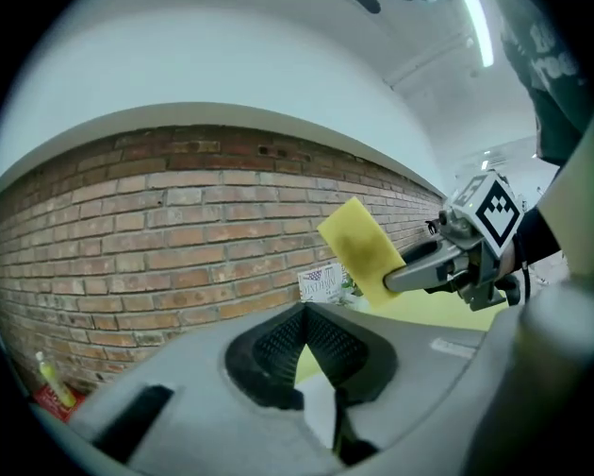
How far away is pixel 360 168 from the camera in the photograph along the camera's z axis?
2.352 feet

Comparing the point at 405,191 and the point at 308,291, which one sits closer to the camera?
the point at 308,291

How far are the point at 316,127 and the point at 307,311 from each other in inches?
22.15

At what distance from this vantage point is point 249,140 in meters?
0.444

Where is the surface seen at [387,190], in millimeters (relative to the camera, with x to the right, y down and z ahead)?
(606, -321, 836)

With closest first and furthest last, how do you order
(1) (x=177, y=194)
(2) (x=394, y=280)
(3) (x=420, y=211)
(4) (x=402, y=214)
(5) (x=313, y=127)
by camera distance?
1. (2) (x=394, y=280)
2. (1) (x=177, y=194)
3. (5) (x=313, y=127)
4. (4) (x=402, y=214)
5. (3) (x=420, y=211)

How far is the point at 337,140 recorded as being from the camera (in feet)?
1.688

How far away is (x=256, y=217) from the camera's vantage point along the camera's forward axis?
45.0cm

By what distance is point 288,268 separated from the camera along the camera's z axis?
0.488 meters

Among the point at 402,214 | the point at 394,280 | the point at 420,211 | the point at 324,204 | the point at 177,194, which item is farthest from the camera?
the point at 420,211

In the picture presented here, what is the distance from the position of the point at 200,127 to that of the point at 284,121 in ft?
0.963

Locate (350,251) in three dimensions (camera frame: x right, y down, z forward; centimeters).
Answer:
(7.3, 1.9, 18.9)

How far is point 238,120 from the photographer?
35.3 centimetres

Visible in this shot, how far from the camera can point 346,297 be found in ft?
1.519

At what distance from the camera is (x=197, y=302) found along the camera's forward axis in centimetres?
34.9

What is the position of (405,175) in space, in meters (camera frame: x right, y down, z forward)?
(0.876, -0.504, 0.921)

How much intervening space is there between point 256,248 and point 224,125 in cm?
46.0

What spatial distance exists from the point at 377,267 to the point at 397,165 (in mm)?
952

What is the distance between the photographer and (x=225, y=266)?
0.397m

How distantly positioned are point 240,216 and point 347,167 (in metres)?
0.578

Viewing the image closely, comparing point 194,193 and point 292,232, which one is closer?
point 194,193

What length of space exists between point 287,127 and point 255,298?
23.20 inches

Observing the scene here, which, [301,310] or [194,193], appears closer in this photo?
[301,310]
